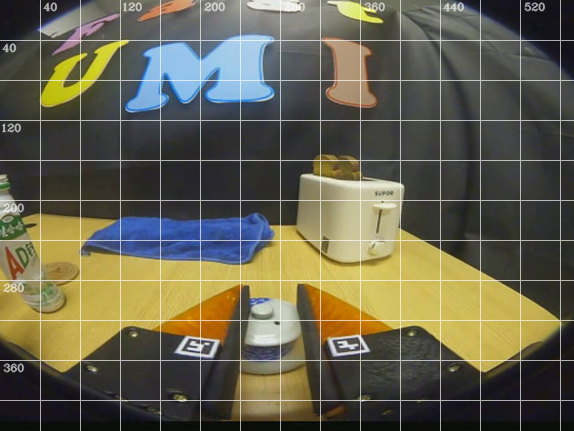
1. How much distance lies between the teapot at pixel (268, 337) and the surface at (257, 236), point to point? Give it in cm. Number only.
32.8
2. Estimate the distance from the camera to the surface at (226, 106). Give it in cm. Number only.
45.8
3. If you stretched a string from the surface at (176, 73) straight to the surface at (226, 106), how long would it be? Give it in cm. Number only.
19.5
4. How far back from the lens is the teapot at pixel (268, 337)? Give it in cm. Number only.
10.9
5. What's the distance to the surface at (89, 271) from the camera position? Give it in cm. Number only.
24.6
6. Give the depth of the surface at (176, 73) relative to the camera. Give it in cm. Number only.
39.2
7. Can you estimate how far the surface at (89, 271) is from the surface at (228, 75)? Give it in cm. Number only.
58.4
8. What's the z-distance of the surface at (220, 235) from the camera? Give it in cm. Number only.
40.9
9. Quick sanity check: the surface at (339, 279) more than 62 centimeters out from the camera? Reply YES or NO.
NO.
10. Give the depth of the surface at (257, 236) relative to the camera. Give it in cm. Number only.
43.1
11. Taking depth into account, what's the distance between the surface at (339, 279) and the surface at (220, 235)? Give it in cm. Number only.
23.8
